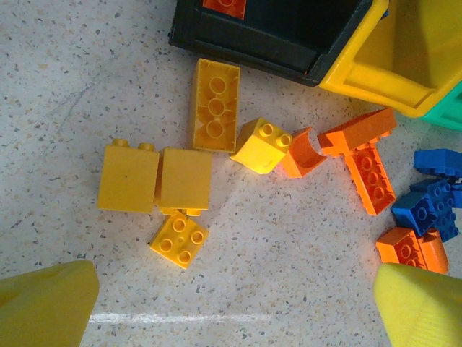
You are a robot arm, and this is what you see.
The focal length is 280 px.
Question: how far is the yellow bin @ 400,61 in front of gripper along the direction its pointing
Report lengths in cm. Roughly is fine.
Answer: 24 cm or so.

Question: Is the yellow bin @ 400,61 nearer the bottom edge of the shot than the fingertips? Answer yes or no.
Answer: No.

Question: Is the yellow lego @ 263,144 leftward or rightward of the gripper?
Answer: Looks like right.

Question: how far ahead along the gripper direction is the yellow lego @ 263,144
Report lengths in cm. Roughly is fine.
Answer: Roughly 13 cm.

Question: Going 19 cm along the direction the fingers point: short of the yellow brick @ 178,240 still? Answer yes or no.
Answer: no

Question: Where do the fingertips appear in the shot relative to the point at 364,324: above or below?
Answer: In the shot, the fingertips are above the point at 364,324.

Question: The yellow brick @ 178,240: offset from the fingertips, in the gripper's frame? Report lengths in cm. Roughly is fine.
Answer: Shift 4 cm left, 6 cm down and 9 cm forward.

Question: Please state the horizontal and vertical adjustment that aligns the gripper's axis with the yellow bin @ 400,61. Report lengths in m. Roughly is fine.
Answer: The in-plane displacement from the gripper axis to the yellow bin @ 400,61 amounts to 0.17 m right and 0.04 m up.

